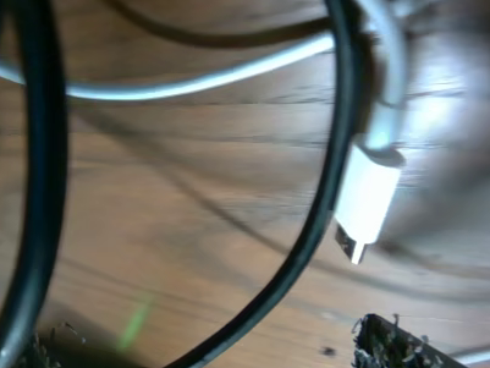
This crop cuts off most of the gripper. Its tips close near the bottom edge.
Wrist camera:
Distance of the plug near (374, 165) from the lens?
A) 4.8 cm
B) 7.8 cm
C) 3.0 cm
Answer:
B)
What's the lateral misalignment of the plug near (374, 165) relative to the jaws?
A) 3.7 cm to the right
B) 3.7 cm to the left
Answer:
A)
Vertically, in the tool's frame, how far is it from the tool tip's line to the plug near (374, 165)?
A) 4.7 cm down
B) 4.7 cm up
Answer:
B)
